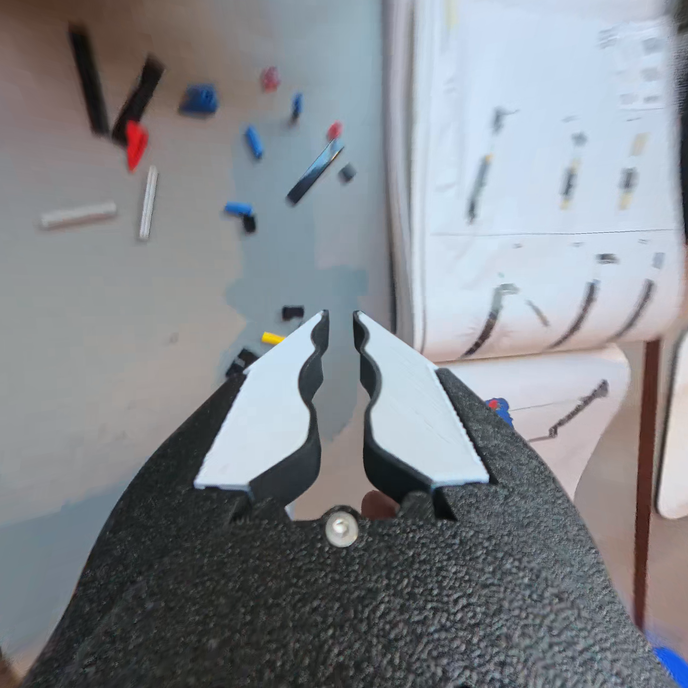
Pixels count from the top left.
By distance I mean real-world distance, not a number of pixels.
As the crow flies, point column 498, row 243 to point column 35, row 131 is 27.7 cm.
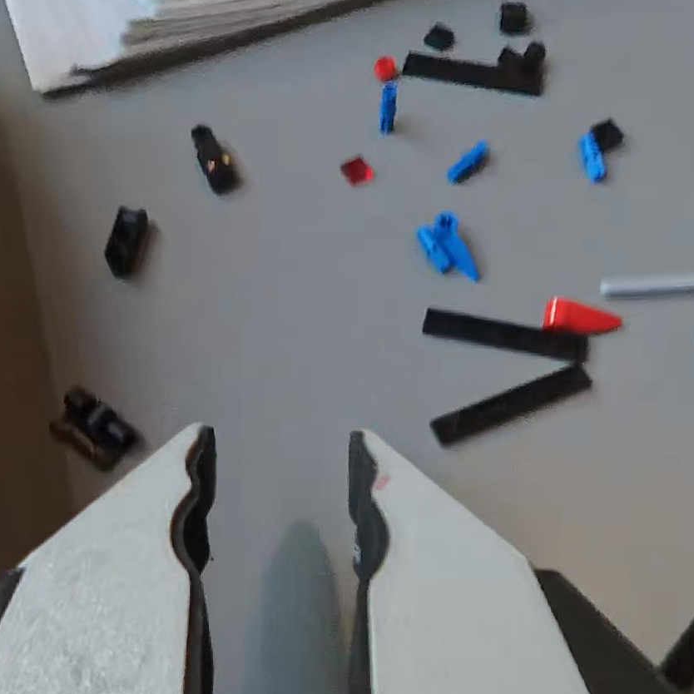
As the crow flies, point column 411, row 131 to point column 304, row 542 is 15.1 cm.
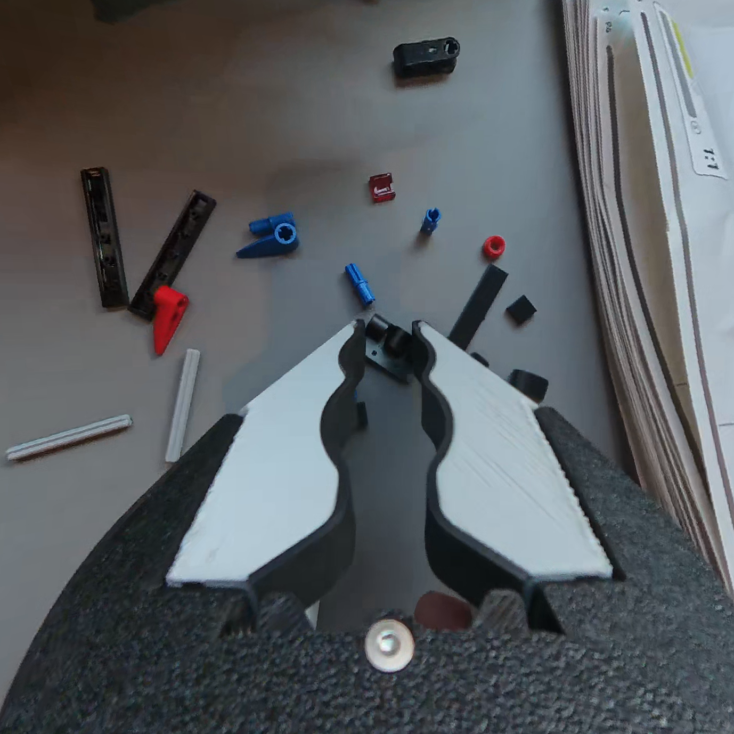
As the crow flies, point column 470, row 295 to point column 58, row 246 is 14.6 cm.
